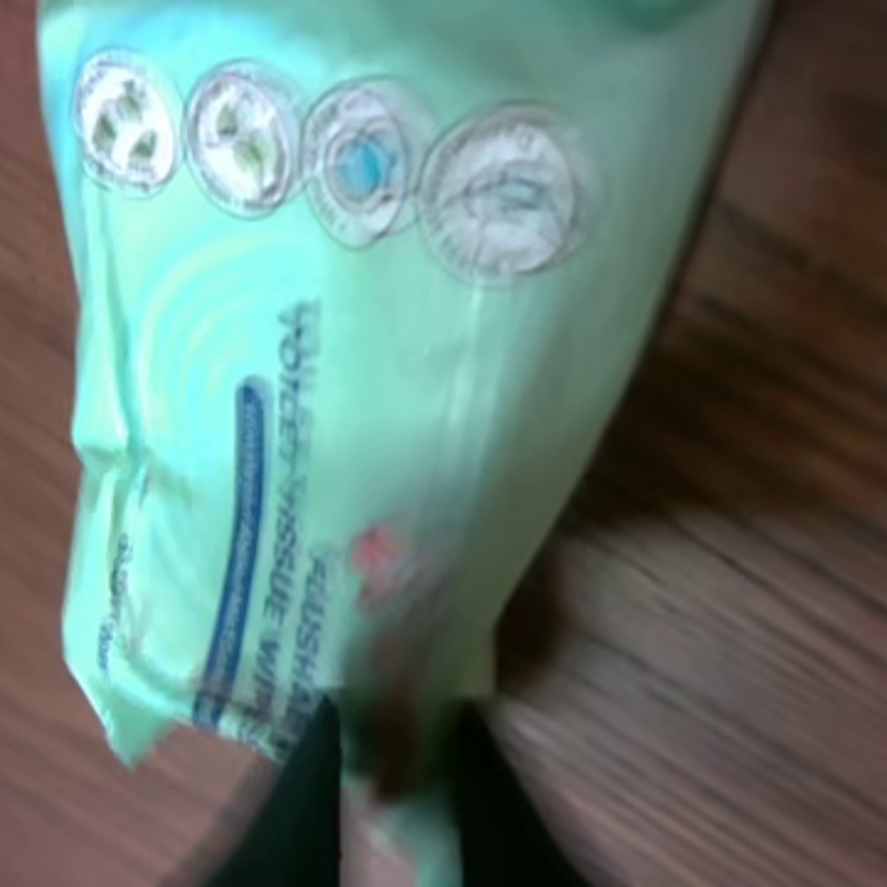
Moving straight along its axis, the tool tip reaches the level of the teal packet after 10 mm.
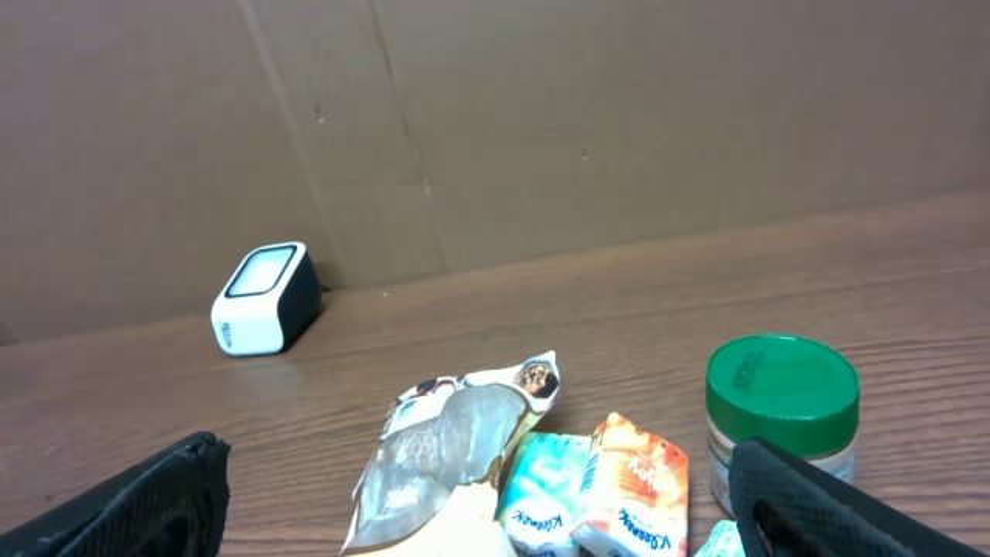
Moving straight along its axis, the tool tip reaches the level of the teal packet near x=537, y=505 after 127 mm.
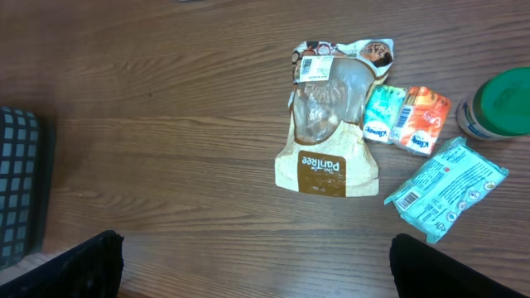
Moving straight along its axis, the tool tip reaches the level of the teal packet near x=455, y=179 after 205 mm.
